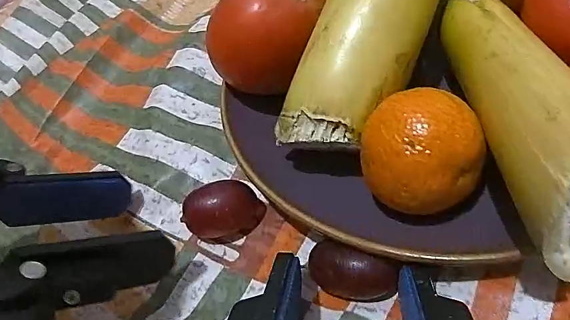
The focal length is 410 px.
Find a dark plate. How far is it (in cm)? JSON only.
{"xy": [315, 187], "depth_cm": 13.5}
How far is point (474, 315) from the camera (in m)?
0.108
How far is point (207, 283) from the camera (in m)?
0.132
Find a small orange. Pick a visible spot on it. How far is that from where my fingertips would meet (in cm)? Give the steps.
Where the fingertips would meet: pixel (349, 281), depth ≈ 12.9 cm
Small orange: pixel (422, 139), depth ≈ 10.7 cm
Ahead = object depth − fingertip depth = 10.7 − 12.9 = -2.2 cm
Right of the fingertips ≈ 1.9 cm
Down from the fingertips ≈ -4.4 cm
Straight-line distance = √(ahead² + right² + down²) = √((-2.2)² + 1.9² + (-4.4)²) = 5.3 cm
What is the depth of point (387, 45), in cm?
12.5
